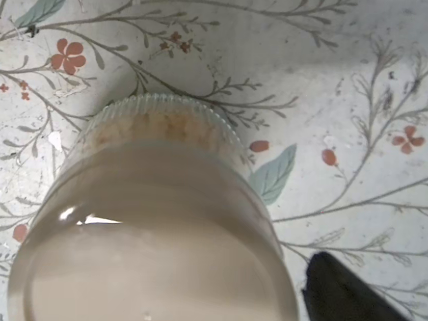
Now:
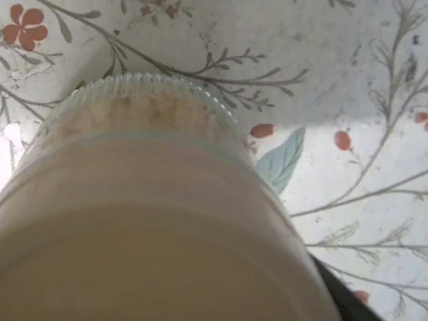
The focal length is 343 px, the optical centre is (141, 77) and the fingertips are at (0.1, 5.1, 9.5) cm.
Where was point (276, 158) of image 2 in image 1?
[272, 169]
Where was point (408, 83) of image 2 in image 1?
[386, 111]
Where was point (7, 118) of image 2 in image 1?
[51, 127]
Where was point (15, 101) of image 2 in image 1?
[58, 114]
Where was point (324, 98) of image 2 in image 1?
[312, 120]
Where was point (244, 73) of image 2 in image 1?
[244, 97]
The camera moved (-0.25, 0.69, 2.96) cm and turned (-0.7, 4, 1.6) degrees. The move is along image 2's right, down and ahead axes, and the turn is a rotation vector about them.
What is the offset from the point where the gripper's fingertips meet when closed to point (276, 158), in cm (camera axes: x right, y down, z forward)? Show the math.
In image 1: (272, 169)
Lens distortion: small
Corrected for the turn = (272, 169) rotated by (0.7, -4, -1.6) degrees = (247, 159)
Disparity in x = 247 - 276 = -29 px
Pixels from centre = 247 - 141 = 106 px
Depth = (focal length * move right - pixels from centre * move ahead) / disparity = (343 * (-0.25) - 106 * 2.96) / (-29) = (-85.75 - 313.76) / (-29) = -399.51 / (-29) = 13.8 cm
Right of the camera ~ 5.5 cm
Down from the camera ~ 3.0 cm
From the fingertips = (right, down, depth) - fingertips = (5.5, 3.0, 13.8) - (0.1, 5.1, 9.5) = (5.4, -2.1, 4.3) cm
Between the fingers? no
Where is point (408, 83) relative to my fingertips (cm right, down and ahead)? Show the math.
In image 1: (386, 111)
Lens distortion: small
Corrected for the turn = (386, 111) rotated by (0.7, -4, -1.6) degrees = (352, 99)
Disparity in x = 352 - 408 = -56 px
Pixels from centre = 352 - 141 = 211 px
Depth = (focal length * move right - pixels from centre * move ahead) / disparity = (343 * (-0.25) - 211 * 2.96) / (-56) = (-85.75 - 624.56) / (-56) = -710.31 / (-56) = 12.7 cm
Right of the camera = (x - centre x) * depth / focal length = (408 - 141) * 12.7 / 343 = 9.9 cm
Down from the camera = (y - centre y) * depth / focal length = (83 - 77) * 12.7 / 343 = 0.2 cm
From the fingertips = (right, down, depth) - fingertips = (9.9, 0.2, 12.7) - (0.1, 5.1, 9.5) = (9.8, -4.9, 3.2) cm
Between the fingers? no
